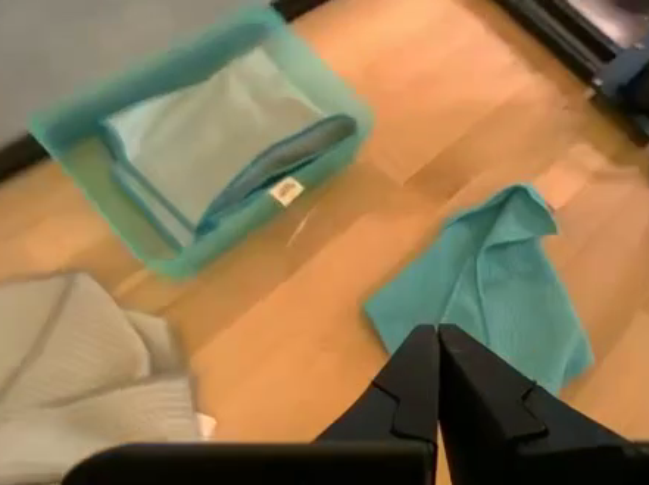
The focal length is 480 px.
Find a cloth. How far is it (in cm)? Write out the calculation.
Position in the image: (205, 141)
Opposite edges: (130, 193), (292, 84)
Span in the image = sqrt((292 - 130)^2 + (193 - 84)^2) = 195 px
Real span: about 20.0 cm
Depth = focal length * real span / span in the image = 480 * 20.0 / 195 = 49.2 cm
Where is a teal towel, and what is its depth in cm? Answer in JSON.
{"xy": [483, 285], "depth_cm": 49.7}
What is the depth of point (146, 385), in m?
0.383
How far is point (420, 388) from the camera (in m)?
0.074
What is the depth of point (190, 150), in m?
0.469
